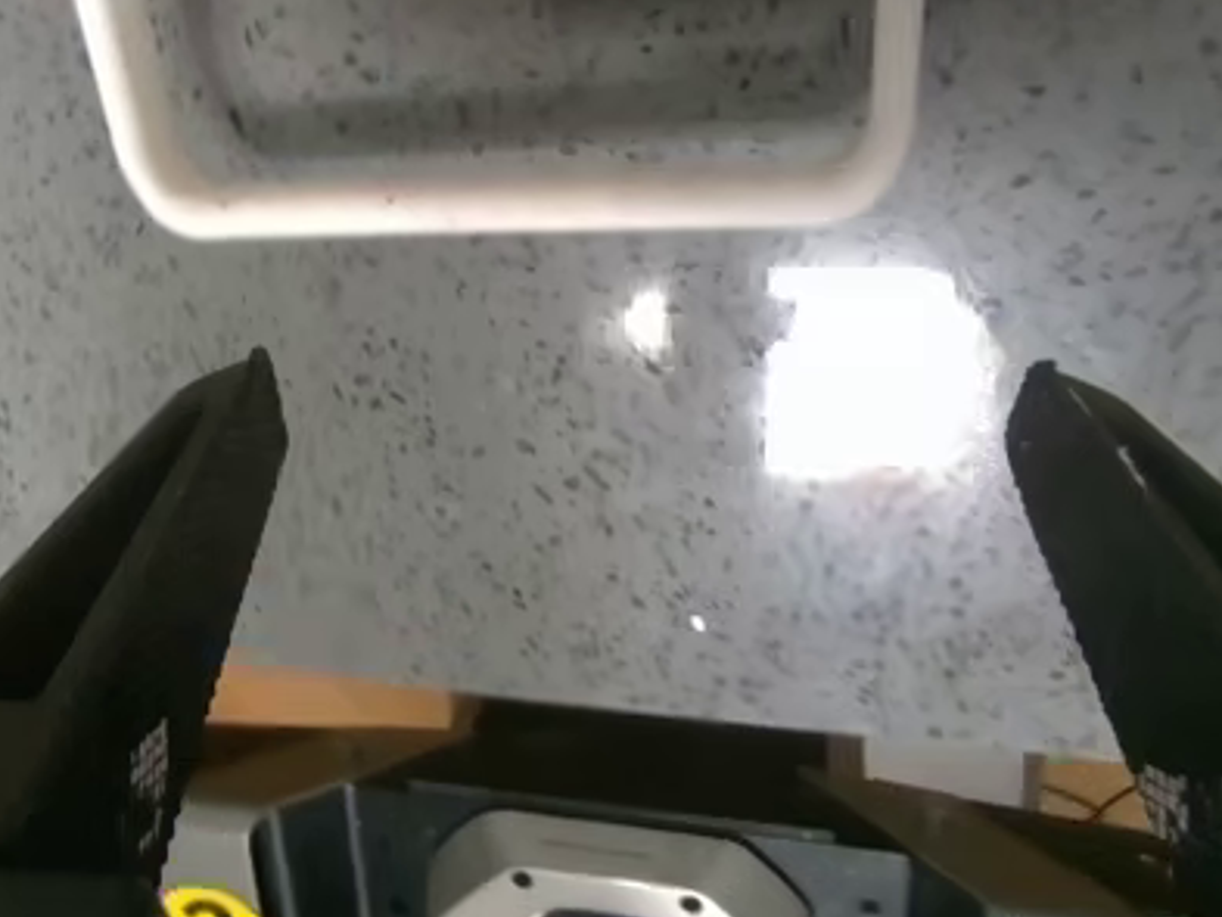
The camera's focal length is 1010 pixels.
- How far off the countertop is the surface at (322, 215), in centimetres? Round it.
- 4 centimeters.
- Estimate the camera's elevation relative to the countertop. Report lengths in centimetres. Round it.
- 21 centimeters.
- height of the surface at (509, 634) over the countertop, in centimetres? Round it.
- 0 centimeters.
